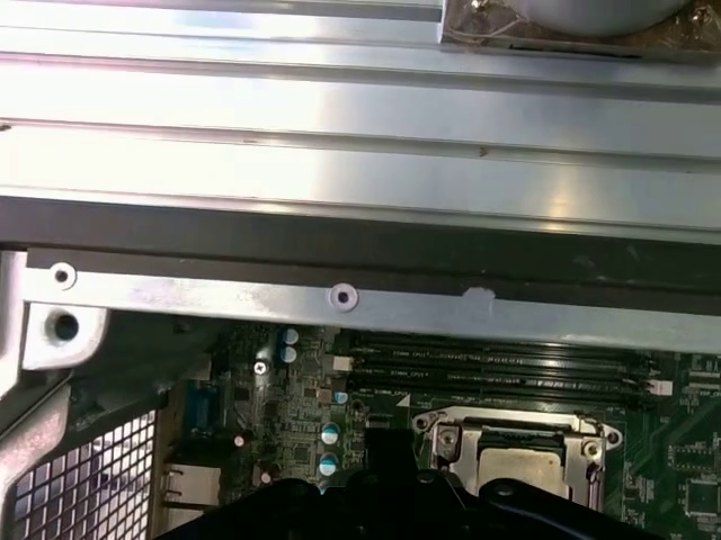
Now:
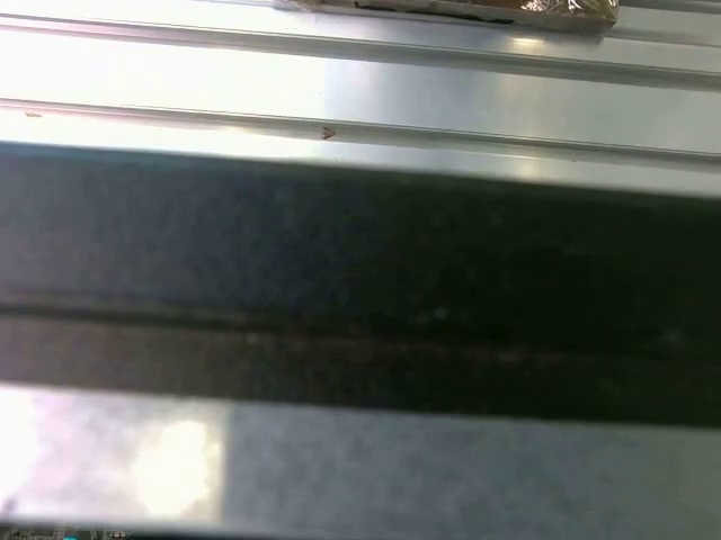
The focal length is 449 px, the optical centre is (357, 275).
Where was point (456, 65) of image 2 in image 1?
[589, 95]
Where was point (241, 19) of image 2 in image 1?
[409, 59]
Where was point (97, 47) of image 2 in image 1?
[292, 85]
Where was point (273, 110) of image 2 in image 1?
[437, 135]
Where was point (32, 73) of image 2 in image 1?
[242, 107]
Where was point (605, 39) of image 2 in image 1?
[718, 69]
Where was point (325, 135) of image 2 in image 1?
[480, 154]
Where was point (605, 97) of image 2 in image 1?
[719, 119]
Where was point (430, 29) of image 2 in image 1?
[568, 65]
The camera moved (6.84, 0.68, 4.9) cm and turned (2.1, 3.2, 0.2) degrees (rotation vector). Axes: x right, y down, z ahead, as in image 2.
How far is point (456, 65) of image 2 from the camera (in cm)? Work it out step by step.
Same point in image 1: (589, 95)
Lens distortion: small
Corrected for the turn = (589, 95) rotated by (-2.1, -3.2, -0.2) degrees = (555, 118)
Parallax in x = 555 − 456 = 99 px
Pixels from centre = 555 − 357 = 198 px
Depth = (focal length × move right − pixels from centre × move ahead) ÷ parallax = (449 × 6.84 − 198 × 4.9) ÷ 99 = (3071.16 − 970.2) ÷ 99 = 2100.96 ÷ 99 = 21.2 cm
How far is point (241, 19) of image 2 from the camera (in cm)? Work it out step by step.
Same point in image 1: (409, 59)
Lens distortion: small
Corrected for the turn = (409, 59) rotated by (-2.1, -3.2, -0.2) degrees = (382, 80)
Parallax in x = 382 − 241 = 141 px
Pixels from centre = 382 − 357 = 25 px
Depth = (focal length × move right − pixels from centre × move ahead) ÷ parallax = (449 × 6.84 − 25 × 4.9) ÷ 141 = (3071.16 − 122.5) ÷ 141 = 2948.66 ÷ 141 = 20.9 cm
